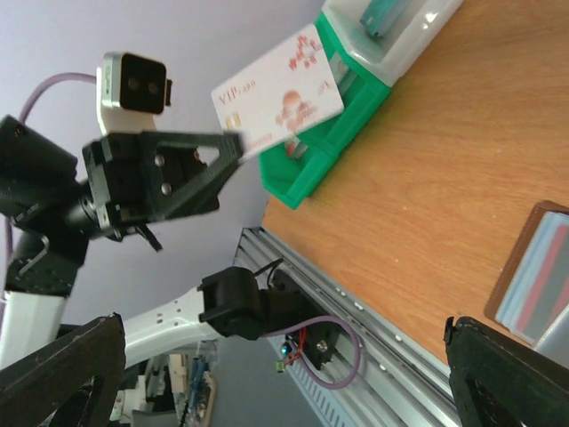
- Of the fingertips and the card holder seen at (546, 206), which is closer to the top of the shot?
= the card holder seen at (546, 206)
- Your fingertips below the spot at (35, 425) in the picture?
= no
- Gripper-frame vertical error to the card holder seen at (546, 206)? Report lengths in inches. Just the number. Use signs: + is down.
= 1.7
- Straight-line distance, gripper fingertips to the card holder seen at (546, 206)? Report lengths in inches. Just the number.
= 10.7
